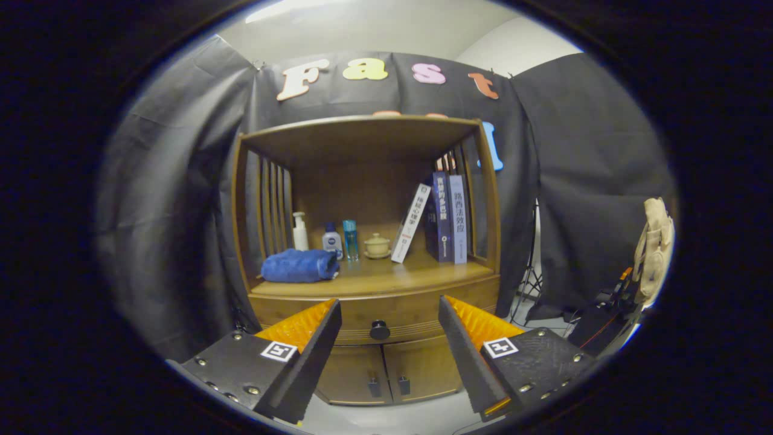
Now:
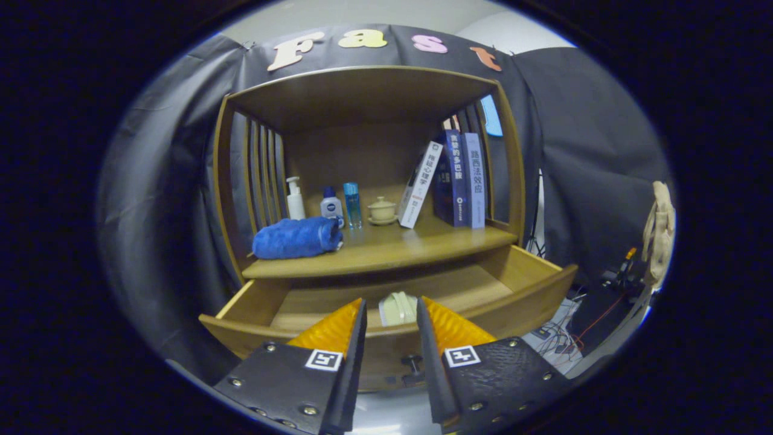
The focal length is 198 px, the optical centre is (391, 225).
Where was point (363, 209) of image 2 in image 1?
[360, 244]
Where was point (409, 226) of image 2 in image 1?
[399, 261]
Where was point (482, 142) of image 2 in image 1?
[466, 184]
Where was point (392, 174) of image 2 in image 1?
[390, 210]
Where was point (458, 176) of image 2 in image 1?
[442, 217]
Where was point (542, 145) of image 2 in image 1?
[539, 173]
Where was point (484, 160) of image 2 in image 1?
[466, 201]
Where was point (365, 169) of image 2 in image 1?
[364, 206]
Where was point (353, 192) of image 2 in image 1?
[351, 229]
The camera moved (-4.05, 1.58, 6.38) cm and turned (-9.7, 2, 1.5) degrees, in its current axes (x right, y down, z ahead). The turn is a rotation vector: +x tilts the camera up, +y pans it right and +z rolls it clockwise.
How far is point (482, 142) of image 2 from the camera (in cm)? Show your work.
Match in image 1: (466, 184)
Lens distortion: too large to triangulate
Depth: about 40.4 cm
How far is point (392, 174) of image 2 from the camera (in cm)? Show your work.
Match in image 1: (390, 210)
Lens distortion: too large to triangulate
Depth: about 63.4 cm
